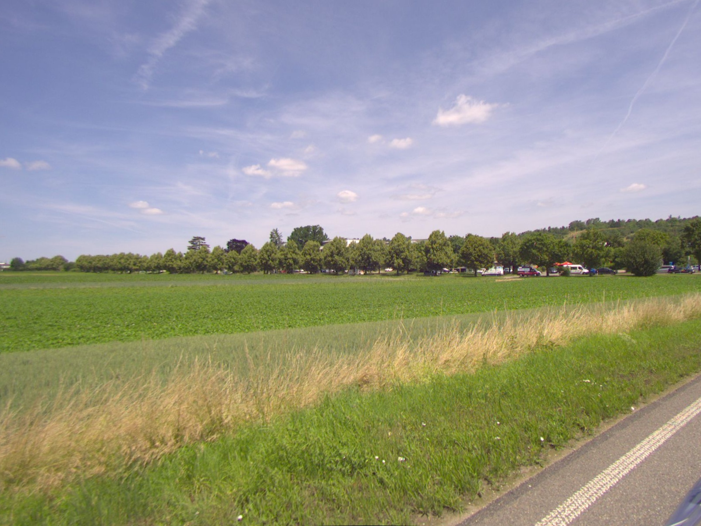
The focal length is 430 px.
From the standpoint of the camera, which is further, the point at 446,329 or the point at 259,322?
the point at 259,322

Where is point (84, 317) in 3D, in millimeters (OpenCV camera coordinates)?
(-13459, 2656, 22665)

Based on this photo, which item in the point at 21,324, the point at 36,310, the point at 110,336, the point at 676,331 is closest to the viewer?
the point at 676,331

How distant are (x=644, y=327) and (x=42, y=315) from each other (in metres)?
26.7

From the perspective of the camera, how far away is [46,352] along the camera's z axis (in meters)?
12.6

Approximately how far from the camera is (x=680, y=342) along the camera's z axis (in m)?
6.87

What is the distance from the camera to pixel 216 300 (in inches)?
1403

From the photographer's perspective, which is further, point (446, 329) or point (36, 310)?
point (36, 310)

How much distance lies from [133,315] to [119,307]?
4773 mm

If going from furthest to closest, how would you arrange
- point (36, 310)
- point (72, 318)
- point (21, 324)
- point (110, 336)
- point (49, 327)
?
point (36, 310) → point (72, 318) → point (21, 324) → point (49, 327) → point (110, 336)

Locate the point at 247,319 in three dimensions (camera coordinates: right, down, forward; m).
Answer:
(-4.84, 2.54, 20.73)

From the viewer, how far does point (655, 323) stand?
918 centimetres

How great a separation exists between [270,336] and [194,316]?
1126cm

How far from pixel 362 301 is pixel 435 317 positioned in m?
13.6

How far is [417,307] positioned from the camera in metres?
27.4

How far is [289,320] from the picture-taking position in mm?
20329

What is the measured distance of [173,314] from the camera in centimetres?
2465

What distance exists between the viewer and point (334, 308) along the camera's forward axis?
26.0m

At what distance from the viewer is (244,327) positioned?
1859 cm

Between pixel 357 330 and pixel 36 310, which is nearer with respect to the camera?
pixel 357 330

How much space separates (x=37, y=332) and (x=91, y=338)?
8.16 feet

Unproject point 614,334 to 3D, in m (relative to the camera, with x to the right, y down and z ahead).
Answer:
(4.76, 1.24, 7.66)

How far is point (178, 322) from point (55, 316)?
7.51 metres
